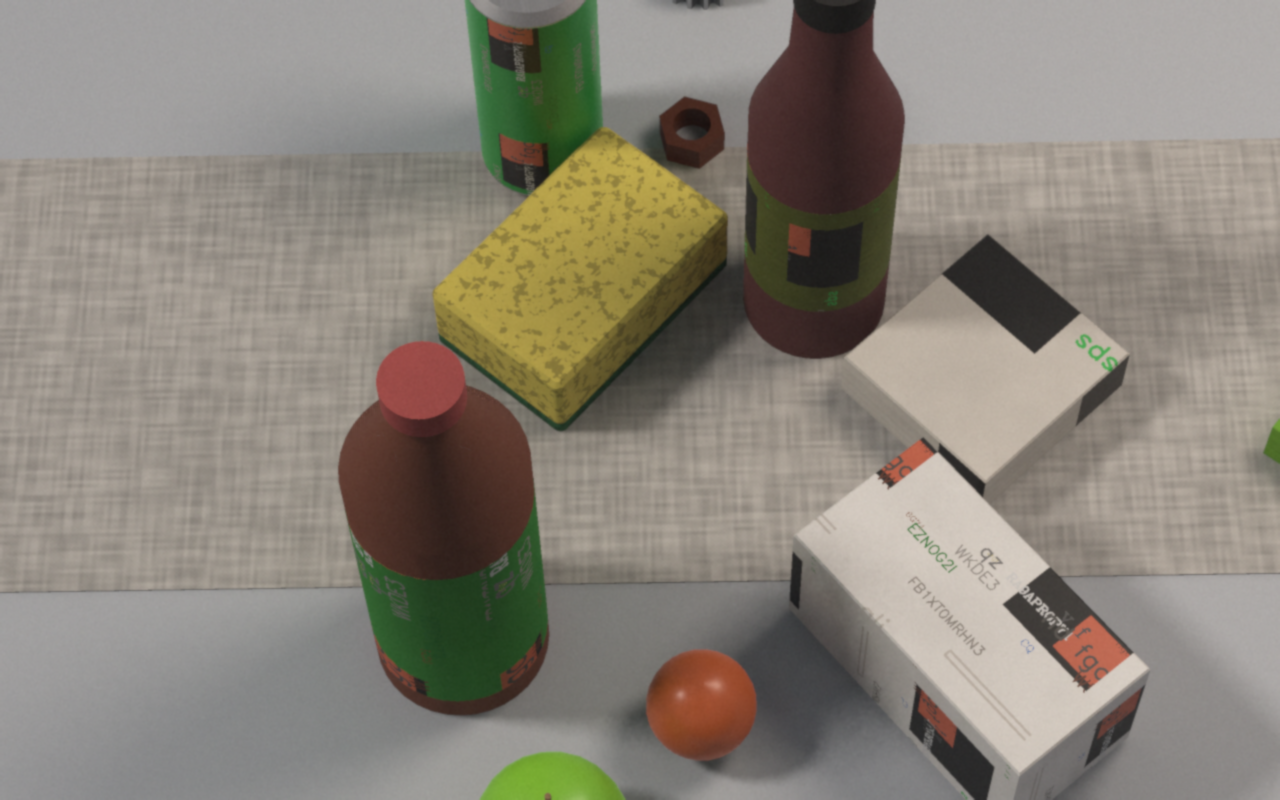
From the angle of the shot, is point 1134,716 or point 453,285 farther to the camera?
point 453,285

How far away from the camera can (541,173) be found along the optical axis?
4.242 ft

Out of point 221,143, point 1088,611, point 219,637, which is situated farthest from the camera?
point 221,143

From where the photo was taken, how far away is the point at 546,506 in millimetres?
1244

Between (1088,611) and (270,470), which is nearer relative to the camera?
(1088,611)

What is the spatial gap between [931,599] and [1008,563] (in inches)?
1.30

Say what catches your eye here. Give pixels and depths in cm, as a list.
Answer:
- ball [701, 704]: 115.9 cm
- sponge [581, 278]: 124.9 cm

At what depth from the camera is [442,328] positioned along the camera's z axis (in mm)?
1267

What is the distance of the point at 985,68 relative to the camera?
134.3cm

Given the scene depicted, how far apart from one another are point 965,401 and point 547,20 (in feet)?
0.746

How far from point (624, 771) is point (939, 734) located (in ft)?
0.410

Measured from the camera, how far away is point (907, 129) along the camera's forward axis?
52.32 inches

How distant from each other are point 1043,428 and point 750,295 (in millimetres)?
134

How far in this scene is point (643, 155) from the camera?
127.6cm

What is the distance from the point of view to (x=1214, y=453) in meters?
1.251

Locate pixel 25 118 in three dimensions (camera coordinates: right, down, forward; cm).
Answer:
(-27.0, -12.3, 133.9)

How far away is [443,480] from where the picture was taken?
1.053 metres

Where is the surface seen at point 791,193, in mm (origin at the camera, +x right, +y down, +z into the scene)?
(58, -79, 1166)
